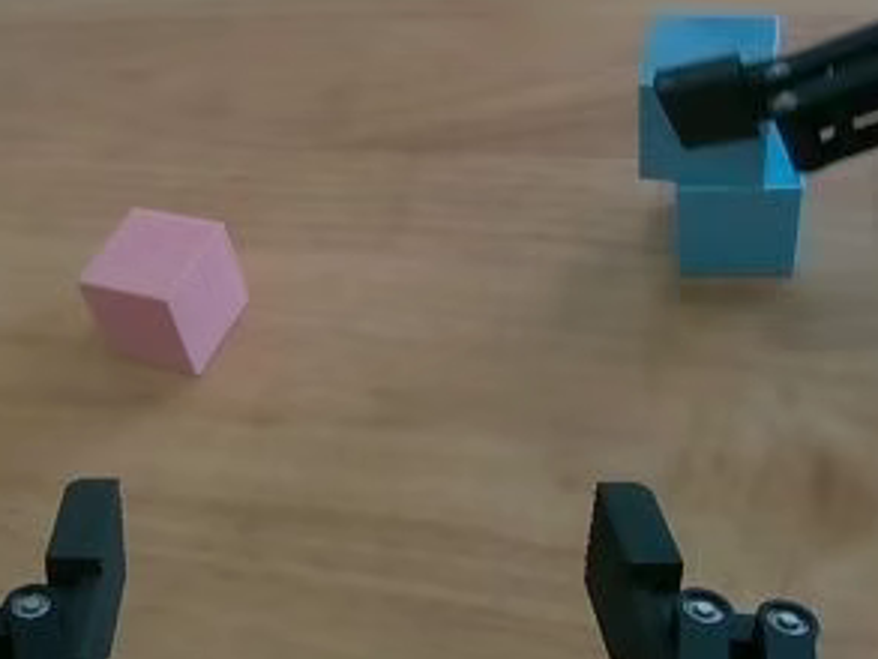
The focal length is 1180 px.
breadth of the pink block at pixel (x=166, y=295):
40 millimetres.
viewer distance to the pink block at pixel (x=166, y=295):
301 millimetres.
